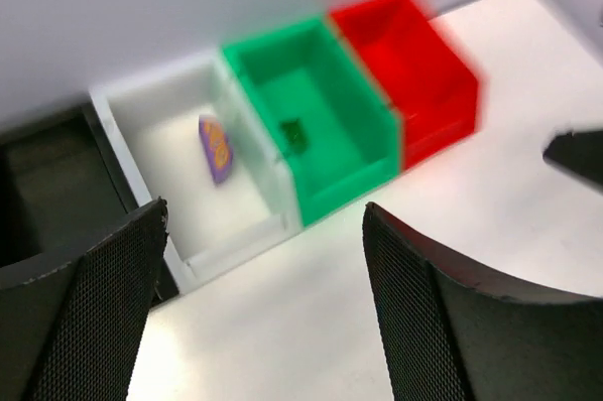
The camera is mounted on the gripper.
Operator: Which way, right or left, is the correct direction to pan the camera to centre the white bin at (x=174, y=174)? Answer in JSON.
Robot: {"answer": "left"}
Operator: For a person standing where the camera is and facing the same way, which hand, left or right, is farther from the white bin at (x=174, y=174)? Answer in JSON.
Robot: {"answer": "right"}
